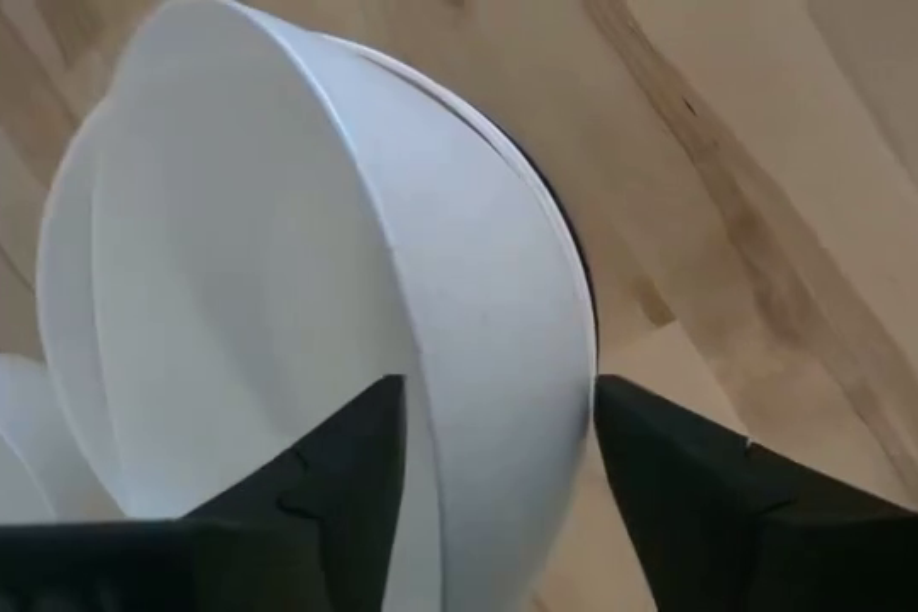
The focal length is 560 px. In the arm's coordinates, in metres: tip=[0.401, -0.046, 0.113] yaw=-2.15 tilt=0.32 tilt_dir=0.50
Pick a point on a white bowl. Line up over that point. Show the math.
White bowl: at (5, 470)
Spot straight below the gripper: (516, 397)
Offset right in the picture ≈ -0.235 m
Offset up in the picture ≈ -0.082 m
Picture right, in the arm's axes = (cos(yaw), sin(yaw)) = (cos(-2.15), sin(-2.15)) = (-0.547, -0.837)
Picture up, in the arm's axes = (-sin(yaw), cos(yaw)) = (0.837, -0.547)
Move = offset right × picture right + offset up × picture up = -0.235 × (-0.547, -0.837) + (-0.082) × (0.837, -0.547) = (0.060, 0.242) m
Target = tip + move = (0.401, -0.046) + (0.060, 0.242) = (0.461, 0.196) m
Length of the move = √(0.060² + 0.242²) = 0.249 m
Lined up already (within 0.02 m)? 0.249 ≥ 0.02, so no
